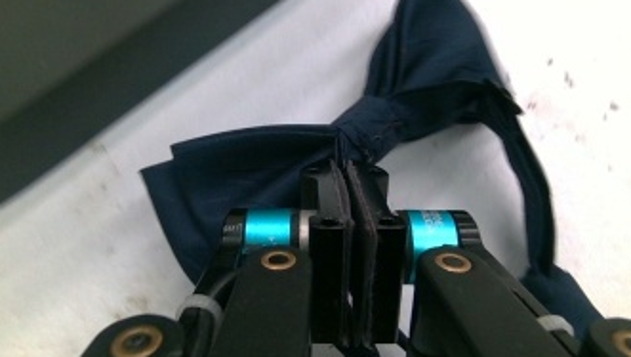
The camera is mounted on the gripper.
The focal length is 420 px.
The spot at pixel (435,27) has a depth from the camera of 13.3 cm.
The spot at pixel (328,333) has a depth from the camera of 8.2 cm.
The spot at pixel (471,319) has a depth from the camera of 6.0 cm.
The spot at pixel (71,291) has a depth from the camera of 12.2 cm.
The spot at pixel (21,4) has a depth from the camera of 16.0 cm.
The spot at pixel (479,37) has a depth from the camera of 12.8 cm.
